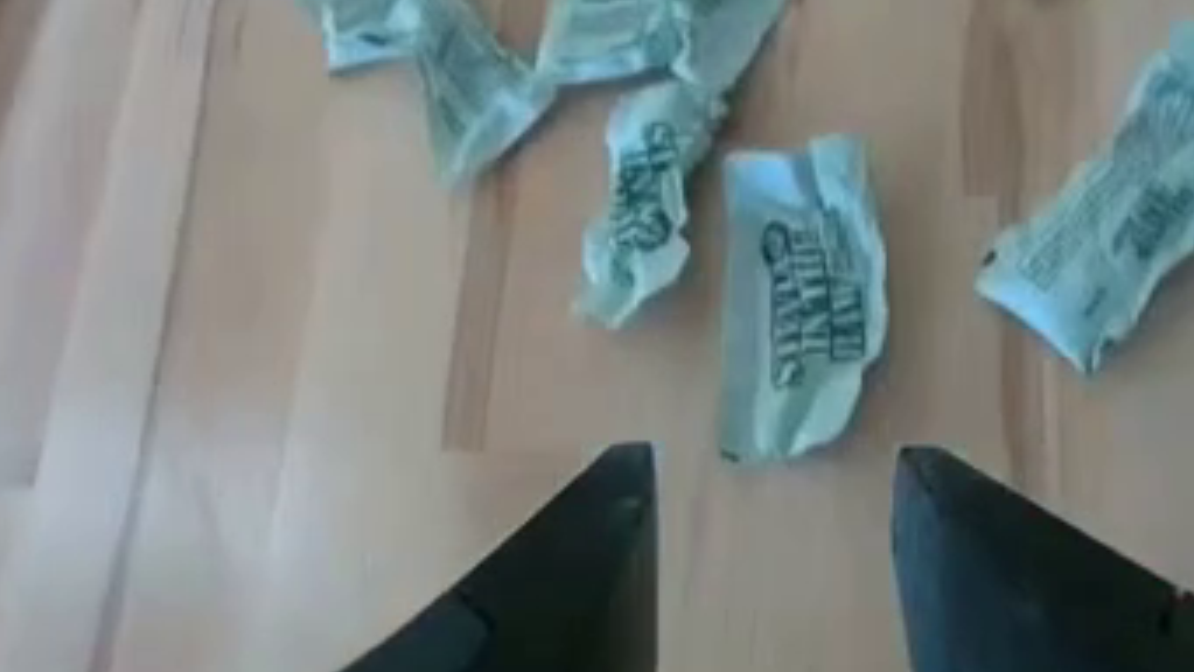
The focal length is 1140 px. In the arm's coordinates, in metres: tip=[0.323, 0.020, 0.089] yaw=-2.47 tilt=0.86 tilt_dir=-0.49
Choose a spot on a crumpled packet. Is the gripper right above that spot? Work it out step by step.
Crumpled packet: at (796, 341)
Spot straight below the gripper: (967, 614)
Offset right in the image ≈ -0.024 m
Offset up in the image ≈ 0.048 m
Image right, in the arm's axes = (cos(yaw), sin(yaw)) = (cos(-2.47), sin(-2.47)) = (-0.783, -0.622)
Image up, in the arm's axes = (-sin(yaw), cos(yaw)) = (0.622, -0.783)
Move = offset right * image right + offset up * image up = -0.024 * (-0.783, -0.622) + 0.048 * (0.622, -0.783) = (0.049, -0.023) m
Target = tip + move = (0.323, 0.020) + (0.049, -0.023) = (0.372, -0.003) m
Length of the move = sqrt(0.049^2 + (-0.023)^2) = 0.054 m
Lined up (within 0.02 m)? 0.054 >= 0.02, so no
